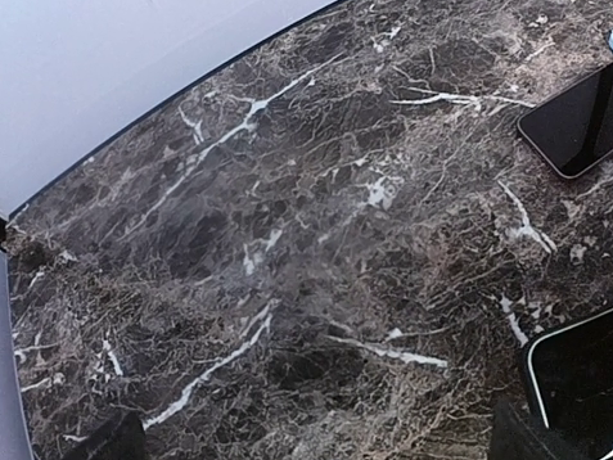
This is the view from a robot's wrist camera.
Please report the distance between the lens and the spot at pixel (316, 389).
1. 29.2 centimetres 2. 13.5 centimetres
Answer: 1. 29.2 centimetres
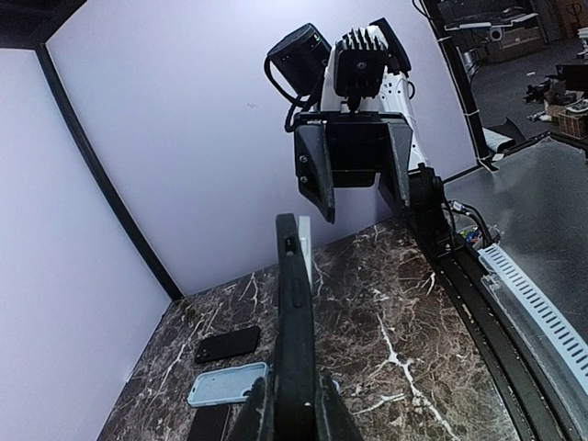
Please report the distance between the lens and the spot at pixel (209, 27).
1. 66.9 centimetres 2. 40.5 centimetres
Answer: 1. 66.9 centimetres
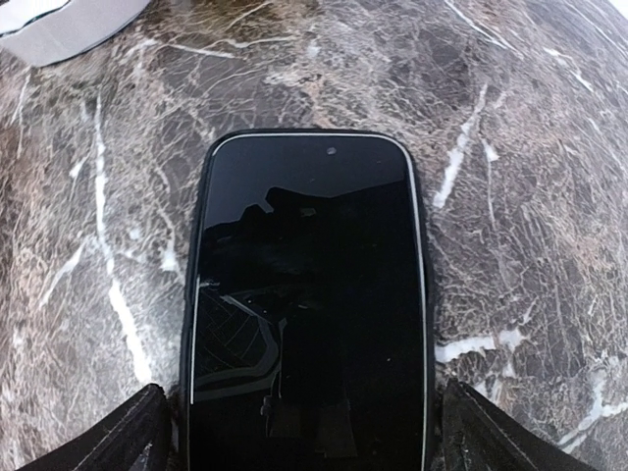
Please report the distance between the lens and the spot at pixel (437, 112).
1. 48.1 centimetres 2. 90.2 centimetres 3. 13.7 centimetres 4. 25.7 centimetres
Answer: 3. 13.7 centimetres
